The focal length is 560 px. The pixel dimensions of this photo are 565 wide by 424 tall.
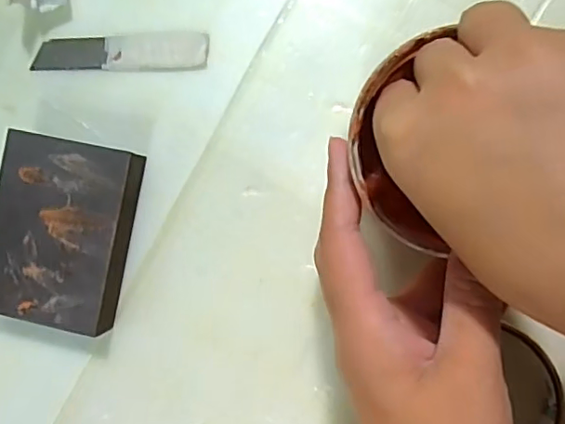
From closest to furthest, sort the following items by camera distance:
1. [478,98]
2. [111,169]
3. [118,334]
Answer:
1. [478,98]
2. [111,169]
3. [118,334]

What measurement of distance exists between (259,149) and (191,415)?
0.491 feet

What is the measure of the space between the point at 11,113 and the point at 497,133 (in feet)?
0.874

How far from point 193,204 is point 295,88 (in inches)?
3.25

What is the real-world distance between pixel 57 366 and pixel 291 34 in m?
0.223

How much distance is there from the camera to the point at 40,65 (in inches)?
12.27

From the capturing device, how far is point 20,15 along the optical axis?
0.314m

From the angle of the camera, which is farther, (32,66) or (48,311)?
(32,66)

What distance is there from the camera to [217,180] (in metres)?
0.301

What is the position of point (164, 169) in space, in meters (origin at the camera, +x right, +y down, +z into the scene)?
(-0.065, -0.023, 0.304)

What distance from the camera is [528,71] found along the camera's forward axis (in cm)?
15.7

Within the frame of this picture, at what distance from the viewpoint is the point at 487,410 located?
18.0 cm

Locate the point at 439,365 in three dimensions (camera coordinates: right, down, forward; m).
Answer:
(0.051, 0.051, 0.186)

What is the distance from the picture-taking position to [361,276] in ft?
0.680

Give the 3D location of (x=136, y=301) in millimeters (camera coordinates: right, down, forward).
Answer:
(-81, 50, 306)

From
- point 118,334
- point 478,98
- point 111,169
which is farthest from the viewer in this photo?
point 118,334

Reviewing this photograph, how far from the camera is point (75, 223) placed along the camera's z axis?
11.10 inches

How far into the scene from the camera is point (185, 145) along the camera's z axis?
0.302 m

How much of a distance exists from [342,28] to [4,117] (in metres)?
0.196

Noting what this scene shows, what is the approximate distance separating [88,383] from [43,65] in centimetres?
18.1

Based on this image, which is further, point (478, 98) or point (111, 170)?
point (111, 170)

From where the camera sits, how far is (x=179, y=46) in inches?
11.74
